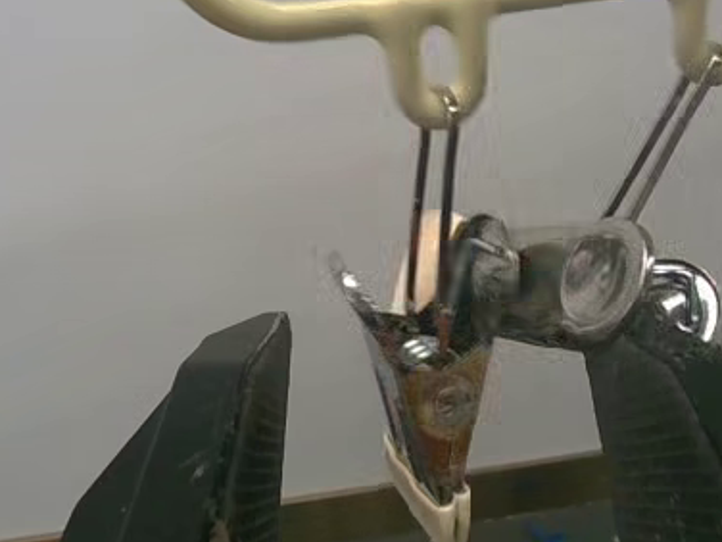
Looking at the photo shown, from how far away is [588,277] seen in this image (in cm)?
9.5

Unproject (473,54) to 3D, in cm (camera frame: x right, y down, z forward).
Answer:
(1.7, -3.4, 11.7)

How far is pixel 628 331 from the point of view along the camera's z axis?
88 millimetres

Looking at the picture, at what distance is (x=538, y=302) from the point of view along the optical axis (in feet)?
0.332

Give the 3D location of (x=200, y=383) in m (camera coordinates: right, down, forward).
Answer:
(-0.017, 0.012, 0.078)

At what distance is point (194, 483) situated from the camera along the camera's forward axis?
0.066 m

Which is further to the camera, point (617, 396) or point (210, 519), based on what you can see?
point (617, 396)

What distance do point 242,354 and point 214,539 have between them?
2.5cm

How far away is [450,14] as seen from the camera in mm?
114

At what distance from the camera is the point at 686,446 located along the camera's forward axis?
2.80 inches

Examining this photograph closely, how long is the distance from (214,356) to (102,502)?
20 mm

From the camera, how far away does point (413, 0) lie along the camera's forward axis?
11.2 cm

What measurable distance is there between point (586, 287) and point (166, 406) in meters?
0.053

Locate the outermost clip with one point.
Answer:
[440,389]

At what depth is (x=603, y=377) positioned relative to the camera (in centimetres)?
9.1
